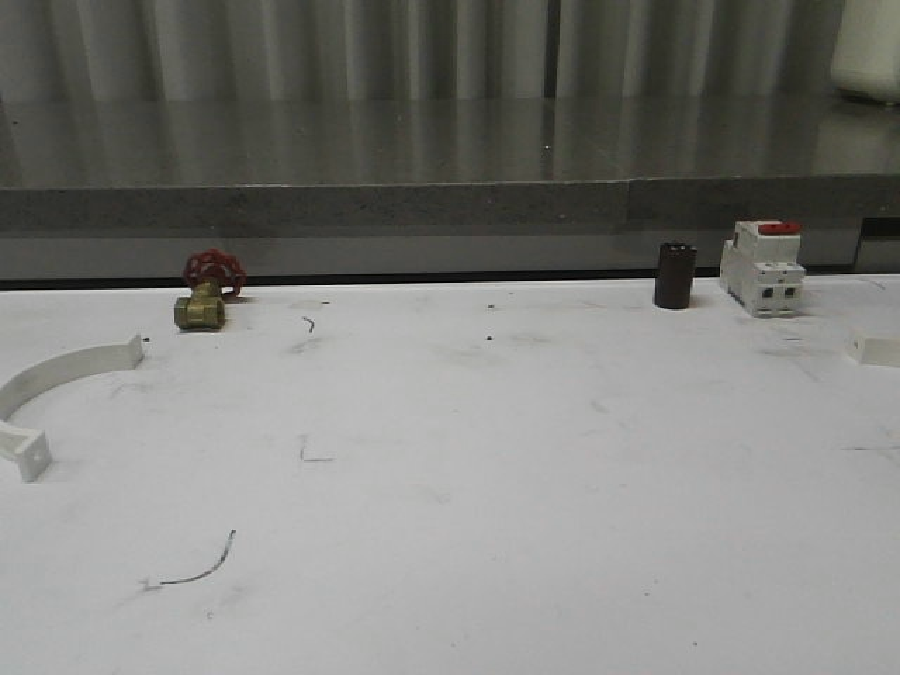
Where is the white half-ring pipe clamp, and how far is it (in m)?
(33, 453), 0.386 m
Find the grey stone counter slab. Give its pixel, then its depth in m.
(71, 166), 1.288 m
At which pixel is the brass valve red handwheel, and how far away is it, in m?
(208, 270), 0.602 m
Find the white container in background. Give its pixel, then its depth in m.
(865, 56), 1.014 m
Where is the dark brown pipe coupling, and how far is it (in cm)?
(675, 276), 57.7 cm
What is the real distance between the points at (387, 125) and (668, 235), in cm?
76.1
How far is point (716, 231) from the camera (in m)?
0.652
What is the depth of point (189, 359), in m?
0.523
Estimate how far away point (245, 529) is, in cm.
35.1
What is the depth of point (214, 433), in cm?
43.1
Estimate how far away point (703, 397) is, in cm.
46.3
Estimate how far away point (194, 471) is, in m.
0.396
